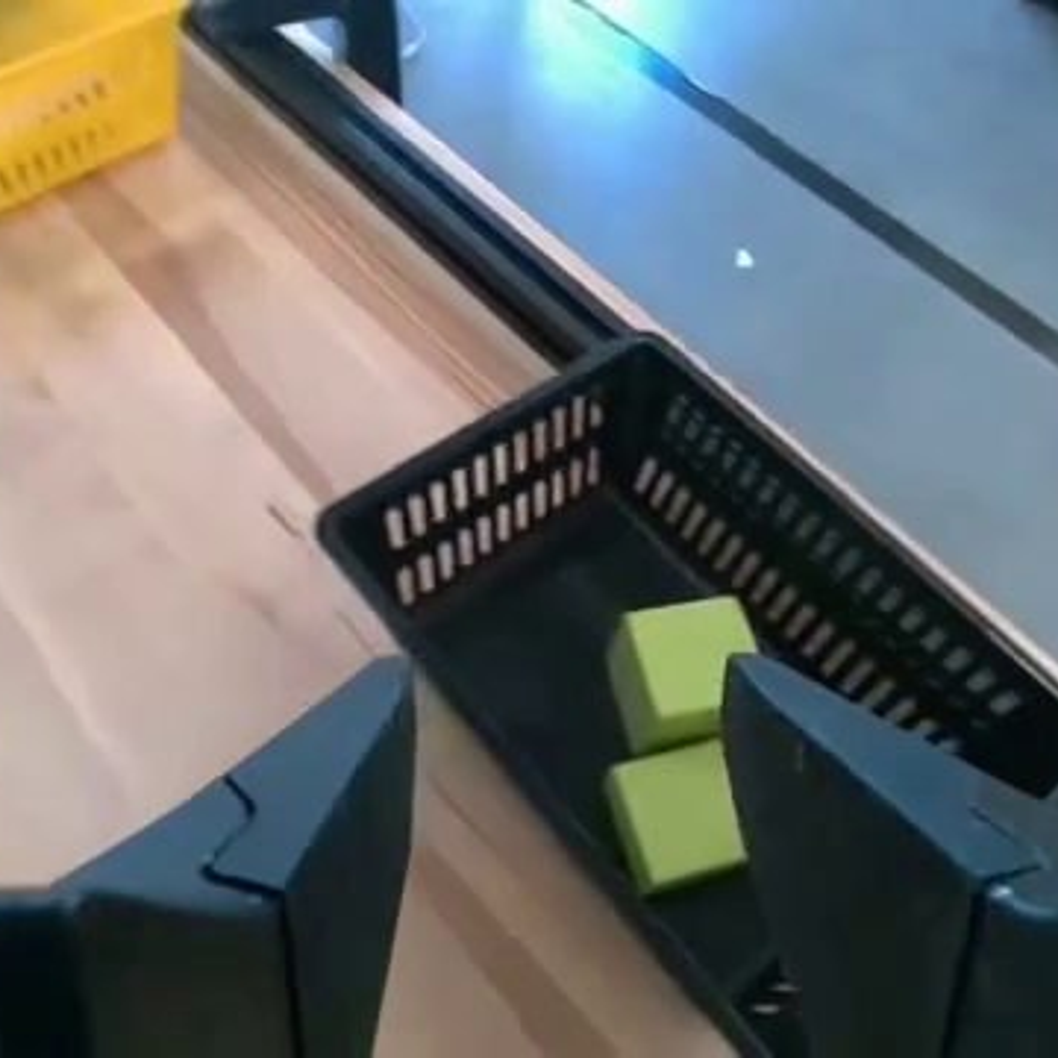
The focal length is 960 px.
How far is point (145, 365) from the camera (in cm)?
32.2
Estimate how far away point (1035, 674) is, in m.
0.219
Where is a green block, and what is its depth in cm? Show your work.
Position in the image: (671, 797)
Endpoints: (660, 756), (693, 878)
Apparent span = √((693 − 660)² + (878 − 756)²) = 126 px
Physical span ≈ 2.9 cm
Depth = focal length × physical span ÷ apparent span = 960 × 2.9 ÷ 126 = 22.1 cm
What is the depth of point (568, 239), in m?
1.717
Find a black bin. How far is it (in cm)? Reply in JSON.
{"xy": [612, 501], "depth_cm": 30.0}
